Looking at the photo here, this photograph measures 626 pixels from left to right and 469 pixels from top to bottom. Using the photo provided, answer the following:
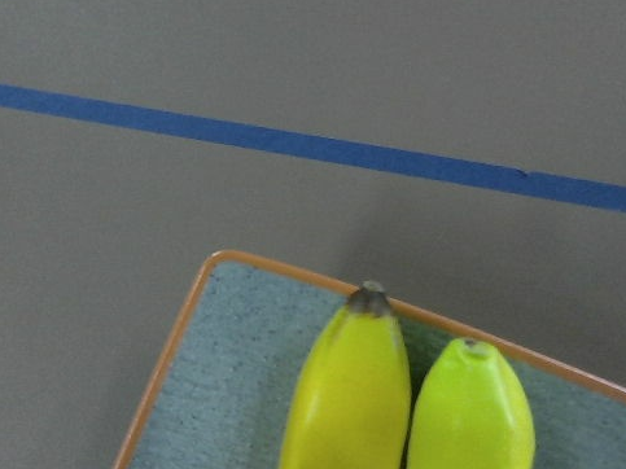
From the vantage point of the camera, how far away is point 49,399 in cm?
26.2

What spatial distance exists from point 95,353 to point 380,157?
0.149 m

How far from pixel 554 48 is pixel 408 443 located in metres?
0.169

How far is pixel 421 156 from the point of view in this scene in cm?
25.0

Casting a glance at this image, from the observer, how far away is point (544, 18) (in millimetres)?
248

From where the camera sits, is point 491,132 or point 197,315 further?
point 491,132

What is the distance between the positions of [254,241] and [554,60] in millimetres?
144

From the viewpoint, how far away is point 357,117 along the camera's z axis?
25.5cm

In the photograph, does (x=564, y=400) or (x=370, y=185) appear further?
(x=370, y=185)

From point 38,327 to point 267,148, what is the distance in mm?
129

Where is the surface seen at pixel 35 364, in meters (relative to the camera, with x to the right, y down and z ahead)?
(-0.123, 0.058, 0.264)

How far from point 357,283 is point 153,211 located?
0.308 feet

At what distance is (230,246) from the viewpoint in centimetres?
25.7

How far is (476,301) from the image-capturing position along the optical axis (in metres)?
0.242

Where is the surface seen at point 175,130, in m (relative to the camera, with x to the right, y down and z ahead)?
(-0.060, -0.046, 0.264)

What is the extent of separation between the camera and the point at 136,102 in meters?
0.268

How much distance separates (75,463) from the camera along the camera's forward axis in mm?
258

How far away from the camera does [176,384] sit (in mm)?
194

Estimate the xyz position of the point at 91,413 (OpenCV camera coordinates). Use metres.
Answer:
(-0.096, 0.078, 0.259)

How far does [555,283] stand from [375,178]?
0.273 feet

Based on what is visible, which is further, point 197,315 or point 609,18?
point 609,18
